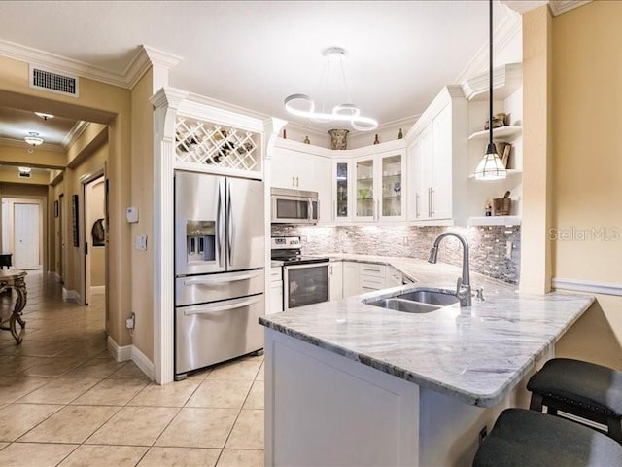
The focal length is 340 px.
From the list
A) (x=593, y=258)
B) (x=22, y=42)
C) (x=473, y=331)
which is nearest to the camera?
(x=473, y=331)

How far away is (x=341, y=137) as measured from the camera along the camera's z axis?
4.85 metres

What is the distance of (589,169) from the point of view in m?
1.88

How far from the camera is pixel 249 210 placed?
3.21 meters

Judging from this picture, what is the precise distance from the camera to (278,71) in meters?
3.07

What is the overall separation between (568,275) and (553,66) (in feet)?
4.09

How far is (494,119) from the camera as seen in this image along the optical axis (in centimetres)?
237

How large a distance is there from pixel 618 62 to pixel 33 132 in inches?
258

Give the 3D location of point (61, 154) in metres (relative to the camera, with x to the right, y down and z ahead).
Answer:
(-4.39, -1.39, 5.90)

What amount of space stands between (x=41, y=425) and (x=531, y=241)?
333cm

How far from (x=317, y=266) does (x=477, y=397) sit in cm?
336

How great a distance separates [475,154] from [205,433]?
8.94ft

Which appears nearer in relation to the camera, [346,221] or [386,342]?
[386,342]

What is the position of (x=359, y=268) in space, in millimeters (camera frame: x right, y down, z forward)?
(618, 443, 4305)

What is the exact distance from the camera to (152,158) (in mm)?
2785

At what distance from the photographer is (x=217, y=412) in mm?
2352

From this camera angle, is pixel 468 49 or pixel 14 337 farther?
pixel 14 337

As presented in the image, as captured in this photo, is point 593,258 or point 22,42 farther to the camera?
point 22,42

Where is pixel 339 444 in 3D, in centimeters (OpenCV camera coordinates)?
(10, 75, 120)

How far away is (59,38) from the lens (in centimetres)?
250

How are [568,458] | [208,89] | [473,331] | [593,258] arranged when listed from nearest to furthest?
[568,458] < [473,331] < [593,258] < [208,89]

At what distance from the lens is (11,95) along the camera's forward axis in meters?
2.72

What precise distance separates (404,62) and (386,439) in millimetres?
2863
